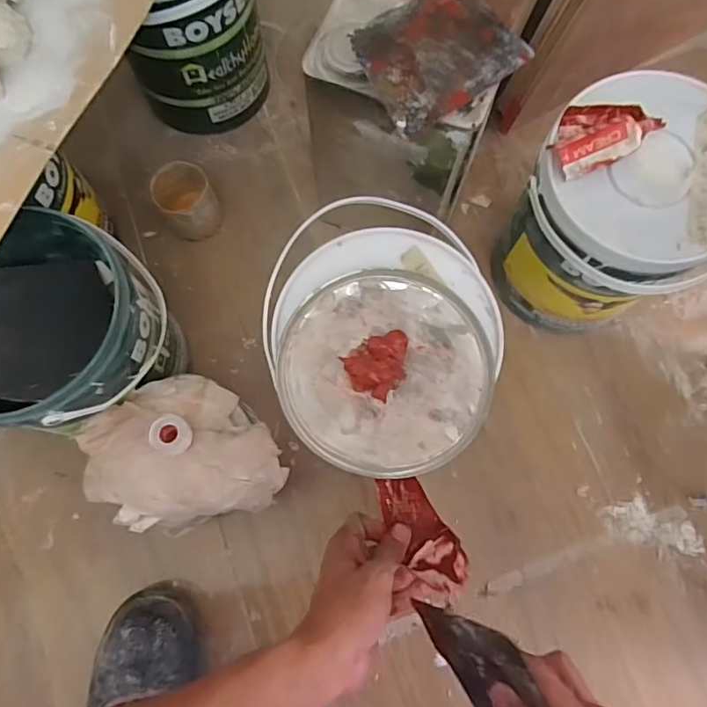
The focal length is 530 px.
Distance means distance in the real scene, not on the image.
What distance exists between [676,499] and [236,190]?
2.050 ft

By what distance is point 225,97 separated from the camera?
63.0 centimetres

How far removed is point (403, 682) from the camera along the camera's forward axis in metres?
0.531

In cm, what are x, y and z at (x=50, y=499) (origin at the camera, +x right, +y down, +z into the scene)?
(-32.0, 15.4, 56.4)

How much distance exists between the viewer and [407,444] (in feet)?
1.197

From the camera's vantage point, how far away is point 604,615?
1.803 feet

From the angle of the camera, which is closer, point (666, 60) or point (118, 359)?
point (118, 359)

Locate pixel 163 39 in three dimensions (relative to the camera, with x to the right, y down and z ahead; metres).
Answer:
(-0.193, -0.318, 0.536)

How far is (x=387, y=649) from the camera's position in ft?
1.772

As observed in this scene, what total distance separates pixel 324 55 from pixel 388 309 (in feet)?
0.713

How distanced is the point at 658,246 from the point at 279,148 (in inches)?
18.29

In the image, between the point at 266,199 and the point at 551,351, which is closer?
the point at 551,351

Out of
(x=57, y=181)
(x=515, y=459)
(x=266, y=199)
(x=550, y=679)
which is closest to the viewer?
(x=550, y=679)

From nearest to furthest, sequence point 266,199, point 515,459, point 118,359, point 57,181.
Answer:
point 118,359 < point 57,181 < point 515,459 < point 266,199

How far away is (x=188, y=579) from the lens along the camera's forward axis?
1.804 ft

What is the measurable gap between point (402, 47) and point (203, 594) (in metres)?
0.538

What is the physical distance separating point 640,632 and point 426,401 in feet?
1.261

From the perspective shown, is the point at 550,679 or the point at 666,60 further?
the point at 666,60

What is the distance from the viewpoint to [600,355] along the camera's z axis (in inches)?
24.16

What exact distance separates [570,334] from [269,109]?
47.6 cm

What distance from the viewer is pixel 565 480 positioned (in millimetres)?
578

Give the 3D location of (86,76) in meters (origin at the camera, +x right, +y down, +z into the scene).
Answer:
(-0.226, -0.235, 0.448)

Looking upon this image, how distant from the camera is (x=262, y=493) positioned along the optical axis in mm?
463
